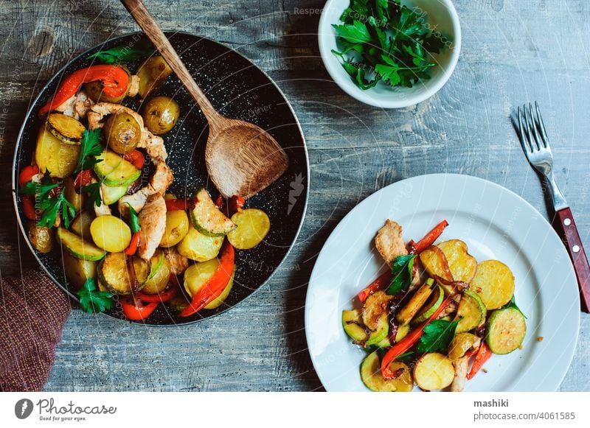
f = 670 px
[INFO] estimated width of the black frying pan at pixel 189,158: 0.281 meters
[INFO] the grilled chicken piece at pixel 146,135 tip-to-tip length: 0.083 meters
[INFO] range to the black frying pan at pixel 189,158: 0.651 meters
